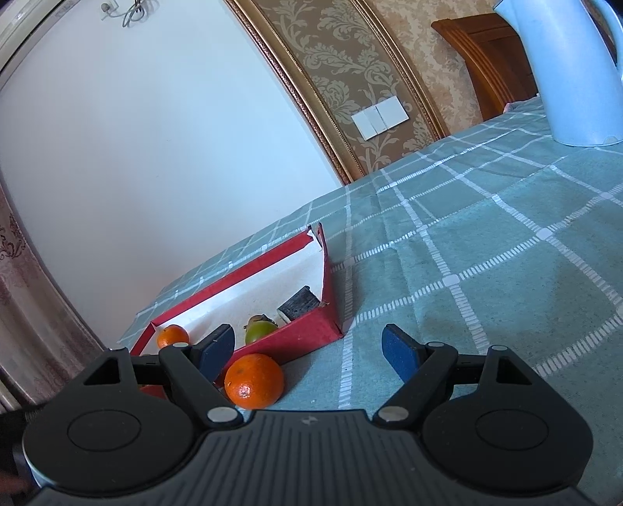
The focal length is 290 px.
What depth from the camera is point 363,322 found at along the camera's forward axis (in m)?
0.22

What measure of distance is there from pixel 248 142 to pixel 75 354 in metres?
1.10

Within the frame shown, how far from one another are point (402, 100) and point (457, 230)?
2.438 ft

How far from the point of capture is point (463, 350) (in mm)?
145

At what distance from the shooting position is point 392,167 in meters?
0.57

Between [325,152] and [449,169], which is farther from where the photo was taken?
[325,152]

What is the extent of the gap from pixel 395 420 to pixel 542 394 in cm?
4.2

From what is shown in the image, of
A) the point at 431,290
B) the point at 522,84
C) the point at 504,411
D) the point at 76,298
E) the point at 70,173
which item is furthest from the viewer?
the point at 76,298

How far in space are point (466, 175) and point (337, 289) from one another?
243mm

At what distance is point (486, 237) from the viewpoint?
0.22 meters

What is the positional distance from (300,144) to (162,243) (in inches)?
23.14

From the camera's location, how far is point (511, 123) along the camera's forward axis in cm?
42.8

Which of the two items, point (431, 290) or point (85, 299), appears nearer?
point (431, 290)

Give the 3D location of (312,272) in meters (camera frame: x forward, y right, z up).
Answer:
(0.340, 0.004, -0.015)

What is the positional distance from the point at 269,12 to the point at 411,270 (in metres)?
0.92

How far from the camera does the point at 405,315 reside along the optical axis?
20.0cm

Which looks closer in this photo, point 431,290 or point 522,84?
point 431,290

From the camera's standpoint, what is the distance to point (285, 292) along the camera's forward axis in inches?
13.26

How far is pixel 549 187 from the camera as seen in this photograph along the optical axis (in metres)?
0.21

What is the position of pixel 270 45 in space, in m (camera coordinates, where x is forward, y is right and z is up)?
(0.696, -0.118, 0.644)

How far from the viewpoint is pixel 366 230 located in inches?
14.54

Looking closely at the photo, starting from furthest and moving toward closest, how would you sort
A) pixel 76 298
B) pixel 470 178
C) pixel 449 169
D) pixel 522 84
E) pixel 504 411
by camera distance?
pixel 76 298, pixel 522 84, pixel 449 169, pixel 470 178, pixel 504 411

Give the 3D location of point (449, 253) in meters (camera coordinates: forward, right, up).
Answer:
(0.232, 0.121, 0.005)
